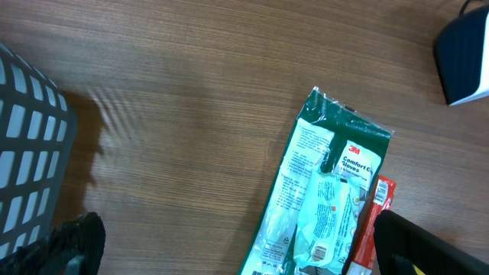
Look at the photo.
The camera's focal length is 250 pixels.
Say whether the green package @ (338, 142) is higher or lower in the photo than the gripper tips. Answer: higher
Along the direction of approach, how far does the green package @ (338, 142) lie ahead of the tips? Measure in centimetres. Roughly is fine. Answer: 22
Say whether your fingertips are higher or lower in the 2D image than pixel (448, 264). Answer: higher
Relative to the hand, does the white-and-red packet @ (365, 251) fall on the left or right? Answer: right
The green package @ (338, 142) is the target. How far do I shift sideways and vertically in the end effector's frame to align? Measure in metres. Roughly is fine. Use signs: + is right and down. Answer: [+0.12, +0.08]
